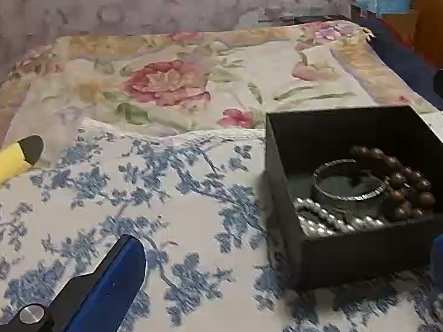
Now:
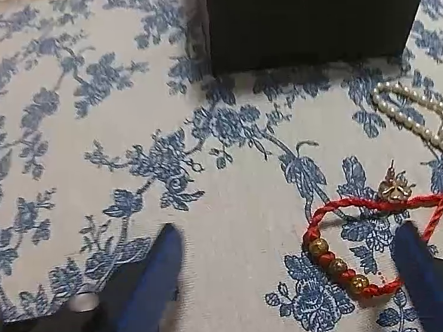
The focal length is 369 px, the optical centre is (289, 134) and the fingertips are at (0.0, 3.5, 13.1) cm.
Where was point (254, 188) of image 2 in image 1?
out of view
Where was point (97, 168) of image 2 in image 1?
out of view
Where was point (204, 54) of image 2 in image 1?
[287, 266]
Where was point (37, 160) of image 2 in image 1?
out of view
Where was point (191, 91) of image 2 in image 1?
[278, 308]
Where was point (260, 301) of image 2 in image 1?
out of view
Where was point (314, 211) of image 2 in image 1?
out of view
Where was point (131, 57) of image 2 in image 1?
[216, 261]
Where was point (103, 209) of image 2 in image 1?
out of view
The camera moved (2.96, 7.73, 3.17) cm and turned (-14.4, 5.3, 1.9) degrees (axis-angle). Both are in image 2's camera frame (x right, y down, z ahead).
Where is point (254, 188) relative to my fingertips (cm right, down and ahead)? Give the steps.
Same point in image 1: out of view, so can't triangulate
Depth ≈ 16.2 cm
Right of the camera = (x − centre x) × depth ÷ focal length = (254 − 289) × 16.2 ÷ 369 = -1.5 cm
Down from the camera = (y − centre y) × depth ÷ focal length = (188 − 134) × 16.2 ÷ 369 = 2.4 cm
From the fingertips = (right, down, depth) − fingertips = (-1.5, 2.4, 16.2) − (0.0, 3.5, 13.1) = (-1.5, -1.1, 3.1) cm
Between the fingers? no
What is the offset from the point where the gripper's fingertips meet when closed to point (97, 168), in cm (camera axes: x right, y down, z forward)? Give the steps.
Same point in image 1: out of view, so can't triangulate
Depth ≈ 16.0 cm
Right of the camera ≈ -9.3 cm
Down from the camera ≈ 1.7 cm
From the fingertips = (right, down, depth) − fingertips = (-9.3, 1.7, 16.0) − (0.0, 3.5, 13.1) = (-9.3, -1.8, 2.9) cm
Between the fingers? no
